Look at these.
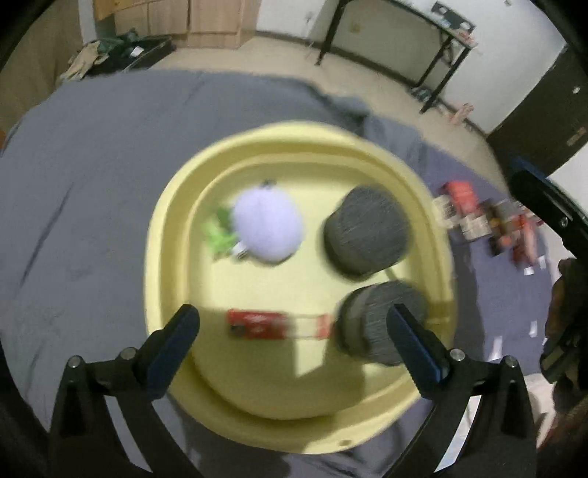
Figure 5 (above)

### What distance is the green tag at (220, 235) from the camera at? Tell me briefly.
About 17.7 cm.

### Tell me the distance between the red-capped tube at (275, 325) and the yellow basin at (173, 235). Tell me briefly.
Around 10.4 cm.

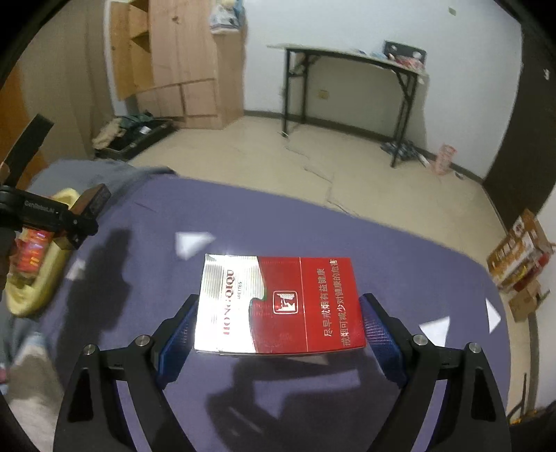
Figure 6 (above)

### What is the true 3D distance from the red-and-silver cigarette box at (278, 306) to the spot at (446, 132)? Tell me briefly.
Roughly 207.7 cm in a straight line.

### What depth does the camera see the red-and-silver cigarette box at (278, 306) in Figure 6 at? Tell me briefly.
Somewhere near 9.9 cm.

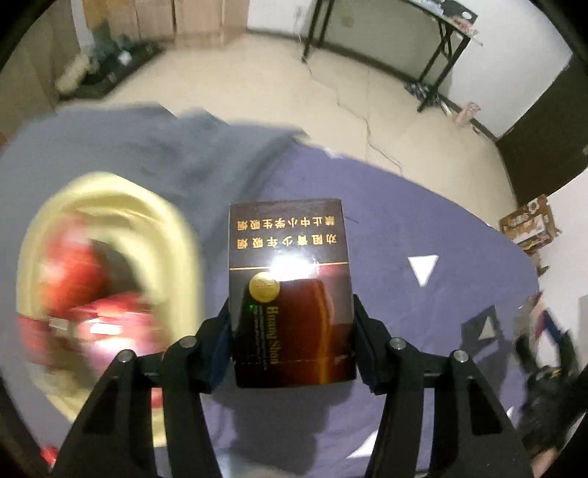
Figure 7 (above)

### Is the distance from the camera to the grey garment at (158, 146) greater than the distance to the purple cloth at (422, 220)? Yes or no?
no

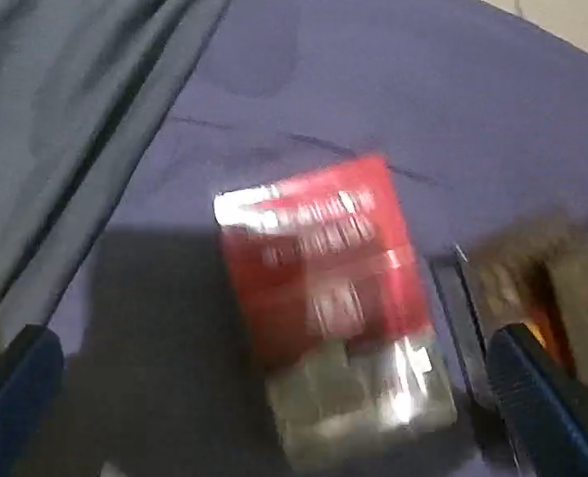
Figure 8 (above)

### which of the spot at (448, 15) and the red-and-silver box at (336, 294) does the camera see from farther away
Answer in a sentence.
The spot at (448, 15) is farther.

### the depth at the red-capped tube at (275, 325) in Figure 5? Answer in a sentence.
It's 16.5 cm away.

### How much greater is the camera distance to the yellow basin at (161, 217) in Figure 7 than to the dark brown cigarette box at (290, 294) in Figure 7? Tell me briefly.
Roughly 6.5 cm farther from the camera.

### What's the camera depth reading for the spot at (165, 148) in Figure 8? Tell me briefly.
14.7 cm.

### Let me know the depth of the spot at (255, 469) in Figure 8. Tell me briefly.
Maybe 14.5 cm.

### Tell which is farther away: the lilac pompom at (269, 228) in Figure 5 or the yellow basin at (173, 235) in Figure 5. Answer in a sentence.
The lilac pompom, it's more distant.

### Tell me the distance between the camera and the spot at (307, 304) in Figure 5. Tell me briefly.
Roughly 18.0 cm.

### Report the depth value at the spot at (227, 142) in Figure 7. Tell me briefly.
Looks like 22.2 cm.

